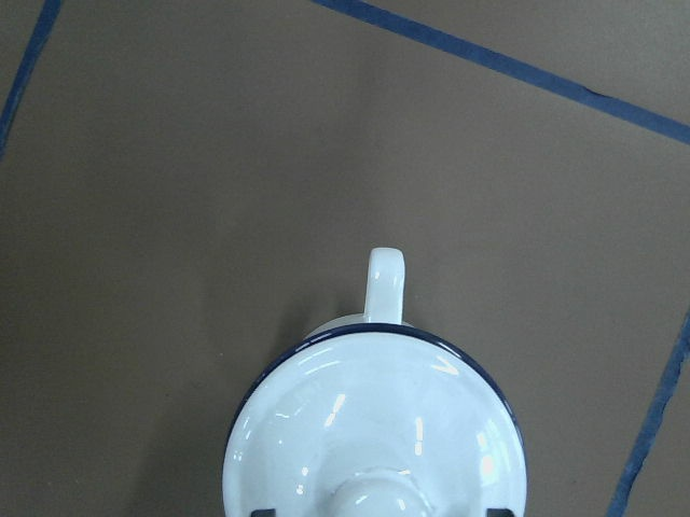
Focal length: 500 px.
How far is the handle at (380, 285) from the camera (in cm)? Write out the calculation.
Physical size ≈ 1.5 cm
Edge pixels: (367, 284), (403, 287)
Size in pixels = √((403 - 367)² + (287 - 284)²) = 36 px
Depth = focal length × physical size / size in pixels = 500 × 1.5 / 36 = 20.8 cm
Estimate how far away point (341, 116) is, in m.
0.281
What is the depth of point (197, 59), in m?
0.283
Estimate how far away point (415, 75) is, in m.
0.280
